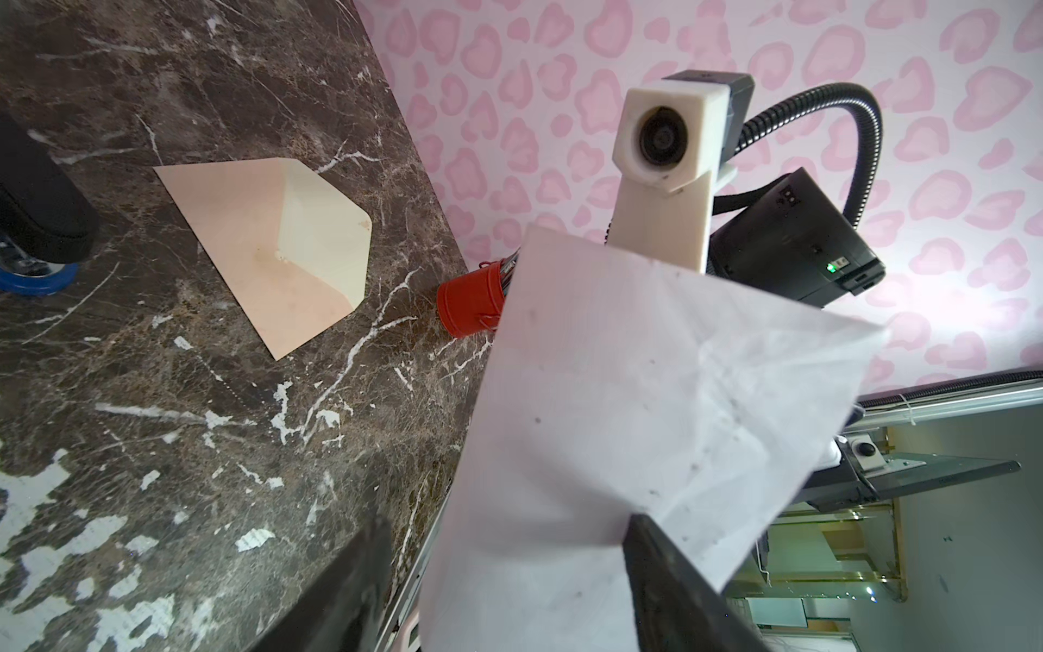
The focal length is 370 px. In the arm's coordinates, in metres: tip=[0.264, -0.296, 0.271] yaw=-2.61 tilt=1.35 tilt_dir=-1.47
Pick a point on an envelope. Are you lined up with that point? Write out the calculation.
Envelope: at (265, 254)
Going straight down, the gripper lands at: (445, 542)
Error right in the picture ≈ 0.012 m (as if seen from straight overhead; perspective puts the point's pixel left of the landing spot)
Error up in the picture ≈ 0.234 m
Picture right, in the arm's axes = (cos(yaw), sin(yaw)) = (cos(-2.61), sin(-2.61)) = (-0.862, -0.507)
Picture up, in the arm's axes = (-sin(yaw), cos(yaw)) = (0.507, -0.862)
Move = error right × picture right + error up × picture up = 0.012 × (-0.862, -0.507) + 0.234 × (0.507, -0.862) = (0.108, -0.208) m
Target = tip + move = (0.264, -0.296) + (0.108, -0.208) = (0.372, -0.504) m
Distance to move = √(0.108² + (-0.208)²) = 0.234 m
Lined up (within 0.02 m)? 0.234 ≥ 0.02, so no
